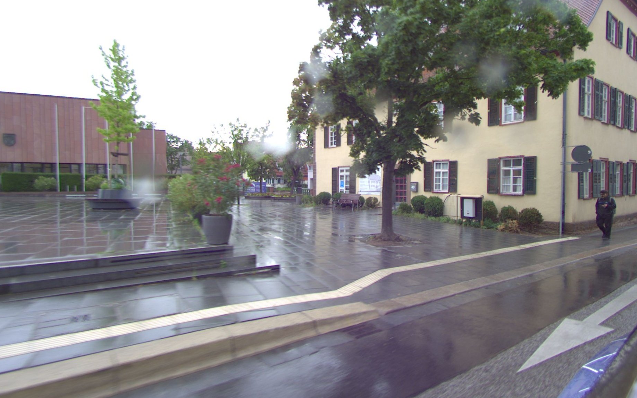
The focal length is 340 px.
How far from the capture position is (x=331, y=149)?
24.9m

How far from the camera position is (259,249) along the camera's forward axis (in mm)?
7858

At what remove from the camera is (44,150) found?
3520cm

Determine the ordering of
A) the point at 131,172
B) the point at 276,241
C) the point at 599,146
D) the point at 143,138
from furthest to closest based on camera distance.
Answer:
1. the point at 143,138
2. the point at 131,172
3. the point at 599,146
4. the point at 276,241

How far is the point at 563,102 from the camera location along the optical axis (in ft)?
42.6

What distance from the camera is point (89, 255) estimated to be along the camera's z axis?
5482 millimetres

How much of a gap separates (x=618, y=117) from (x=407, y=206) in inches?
387

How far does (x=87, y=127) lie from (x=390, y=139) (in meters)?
38.4

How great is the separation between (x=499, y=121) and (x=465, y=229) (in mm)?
4801

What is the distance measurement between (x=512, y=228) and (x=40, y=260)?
14117mm

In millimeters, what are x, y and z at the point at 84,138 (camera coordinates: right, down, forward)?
(-24892, -6212, 36501)

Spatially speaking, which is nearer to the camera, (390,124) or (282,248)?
(282,248)

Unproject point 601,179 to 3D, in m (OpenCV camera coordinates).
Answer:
(11.59, -0.79, 14.17)

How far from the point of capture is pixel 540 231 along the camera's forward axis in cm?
1273

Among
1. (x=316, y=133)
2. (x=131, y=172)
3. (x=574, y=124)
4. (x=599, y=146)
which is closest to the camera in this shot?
(x=574, y=124)

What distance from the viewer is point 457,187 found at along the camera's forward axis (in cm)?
1671

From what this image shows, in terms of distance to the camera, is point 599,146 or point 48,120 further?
point 48,120

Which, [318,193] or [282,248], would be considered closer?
[282,248]

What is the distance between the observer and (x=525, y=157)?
14.2m

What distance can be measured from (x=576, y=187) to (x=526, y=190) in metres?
1.70

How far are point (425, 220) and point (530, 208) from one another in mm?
4587

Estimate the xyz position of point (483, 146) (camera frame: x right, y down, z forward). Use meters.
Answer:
(7.47, -2.28, 15.61)

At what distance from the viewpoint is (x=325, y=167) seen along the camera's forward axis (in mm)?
25697
